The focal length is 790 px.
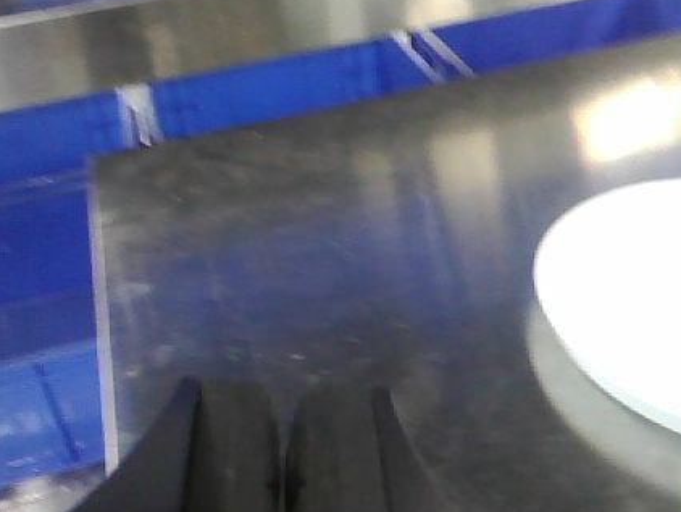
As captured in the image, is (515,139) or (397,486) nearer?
(397,486)

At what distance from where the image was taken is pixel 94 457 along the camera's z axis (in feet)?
2.888

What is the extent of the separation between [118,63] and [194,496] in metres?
0.492

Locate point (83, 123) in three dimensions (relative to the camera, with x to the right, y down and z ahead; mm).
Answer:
(-450, -232, 1357)

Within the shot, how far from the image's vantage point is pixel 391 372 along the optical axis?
1.252 feet

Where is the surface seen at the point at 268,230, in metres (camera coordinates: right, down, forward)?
(-0.044, -0.016, 0.478)

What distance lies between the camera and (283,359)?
39.2 centimetres

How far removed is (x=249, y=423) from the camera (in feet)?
0.347

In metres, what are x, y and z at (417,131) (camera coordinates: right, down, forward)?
(0.052, -0.086, 0.559)

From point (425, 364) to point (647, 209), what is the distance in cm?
16.6

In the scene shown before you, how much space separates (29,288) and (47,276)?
3.2 cm

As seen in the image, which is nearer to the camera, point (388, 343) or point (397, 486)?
point (397, 486)

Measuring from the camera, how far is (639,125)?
0.547 m

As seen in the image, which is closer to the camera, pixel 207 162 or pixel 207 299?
pixel 207 299

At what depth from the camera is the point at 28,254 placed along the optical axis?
3.607 ft

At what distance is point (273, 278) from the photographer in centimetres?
44.3

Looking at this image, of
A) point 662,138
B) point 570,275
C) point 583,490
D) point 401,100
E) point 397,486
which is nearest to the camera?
point 397,486

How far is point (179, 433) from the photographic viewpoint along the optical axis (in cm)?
9.9

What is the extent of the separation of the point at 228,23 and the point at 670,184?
295mm

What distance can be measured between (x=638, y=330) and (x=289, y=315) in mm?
169

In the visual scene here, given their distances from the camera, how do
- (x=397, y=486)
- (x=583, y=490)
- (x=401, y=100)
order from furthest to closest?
1. (x=401, y=100)
2. (x=583, y=490)
3. (x=397, y=486)

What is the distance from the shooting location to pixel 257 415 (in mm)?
107

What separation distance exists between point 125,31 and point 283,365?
27.2 cm
